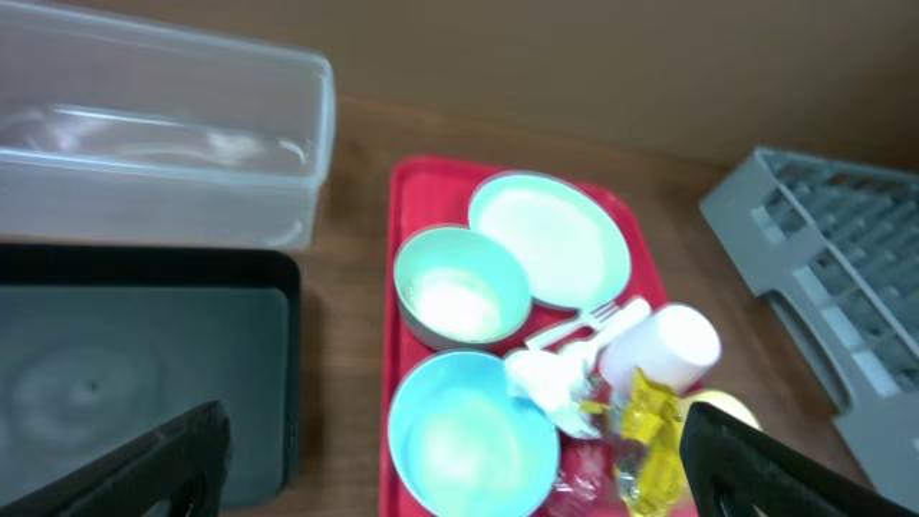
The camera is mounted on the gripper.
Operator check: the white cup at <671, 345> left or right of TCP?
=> Right
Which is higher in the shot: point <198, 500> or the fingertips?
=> The fingertips
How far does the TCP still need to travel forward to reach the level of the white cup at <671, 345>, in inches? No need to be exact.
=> 9 inches
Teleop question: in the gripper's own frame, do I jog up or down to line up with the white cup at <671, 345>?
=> Down
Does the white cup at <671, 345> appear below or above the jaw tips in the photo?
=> Above
